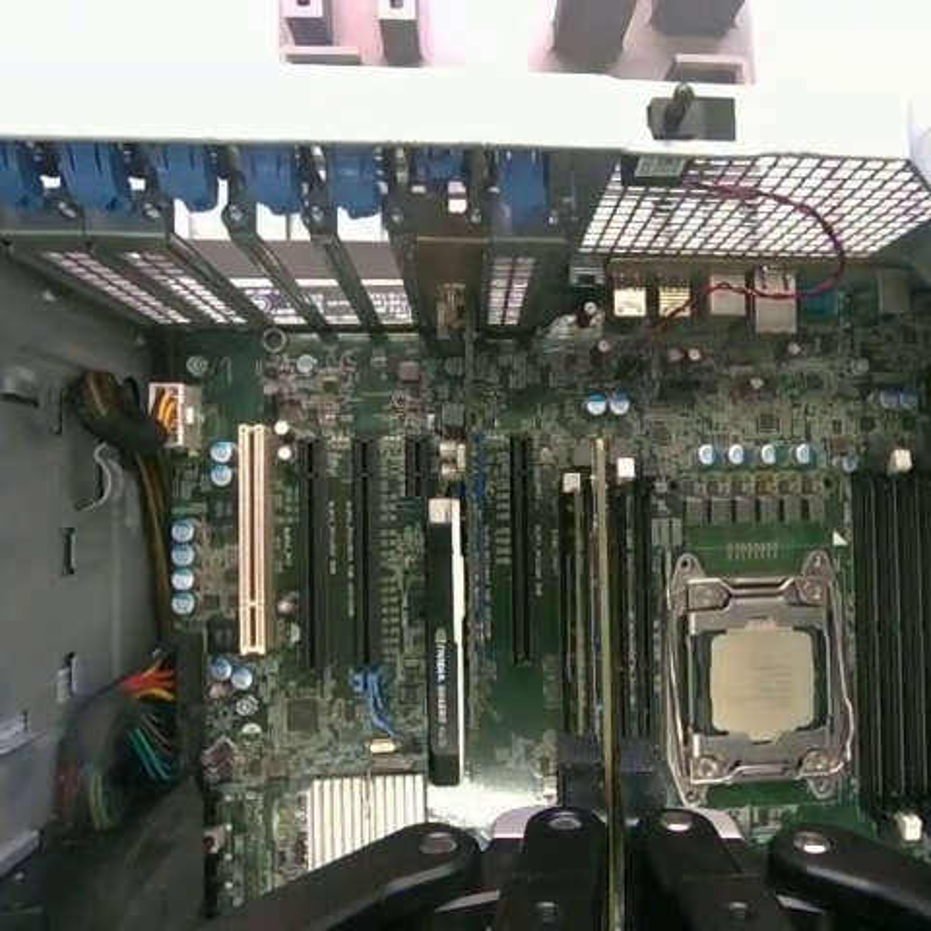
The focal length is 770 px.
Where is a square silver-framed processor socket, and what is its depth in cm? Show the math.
Position in the image: (765, 675)
Opposite edges: (754, 578), (762, 779)
Apparent span = √((762 − 754)² + (779 − 578)²) = 201 px
Physical span ≈ 8.2 cm
Depth = focal length × physical span ÷ apparent span = 770 × 8.2 ÷ 201 = 31.4 cm
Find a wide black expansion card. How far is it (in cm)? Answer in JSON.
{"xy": [443, 639], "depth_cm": 23.6}
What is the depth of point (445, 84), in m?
0.16
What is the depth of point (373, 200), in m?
0.19
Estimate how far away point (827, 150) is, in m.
0.17
